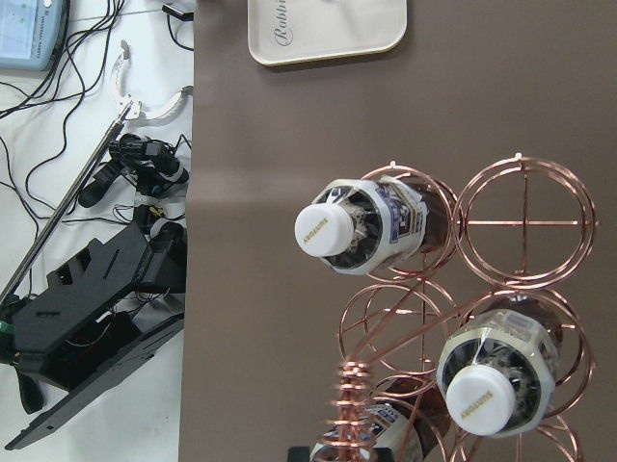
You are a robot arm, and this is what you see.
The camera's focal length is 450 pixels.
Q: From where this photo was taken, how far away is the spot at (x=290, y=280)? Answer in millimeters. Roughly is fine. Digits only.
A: 626
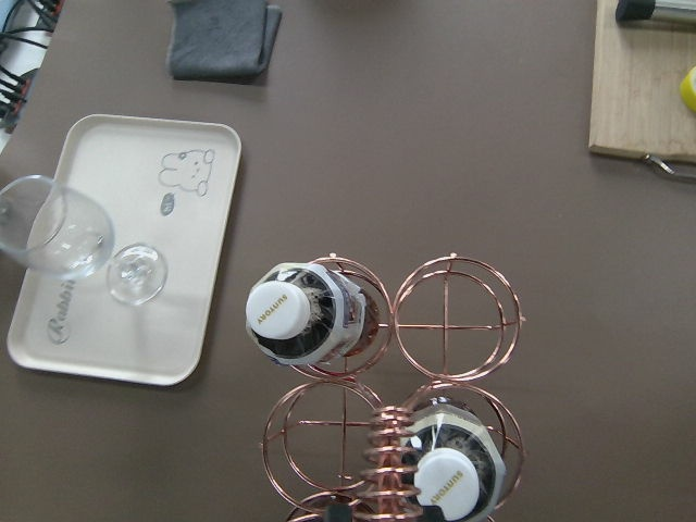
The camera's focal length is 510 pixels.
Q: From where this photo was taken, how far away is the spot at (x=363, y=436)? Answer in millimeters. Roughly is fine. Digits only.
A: 526
